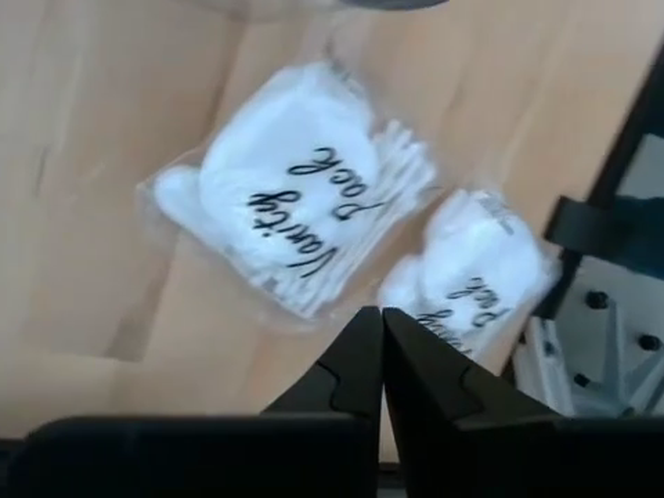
The spot at (68,53) vs the spot at (79,285), which is nearer the lens?
The spot at (68,53).

Is the spot at (226,161) less than 40 cm out from the lens? Return a boolean.
True

Looking at this photo, what's the depth of the wooden table at (22,208)?
16.3 cm.

Tell me how far it is between the spot at (226,161) and the spot at (356,35).
7.4 cm.

camera to the spot at (173,411) distance pls
20.6 cm.

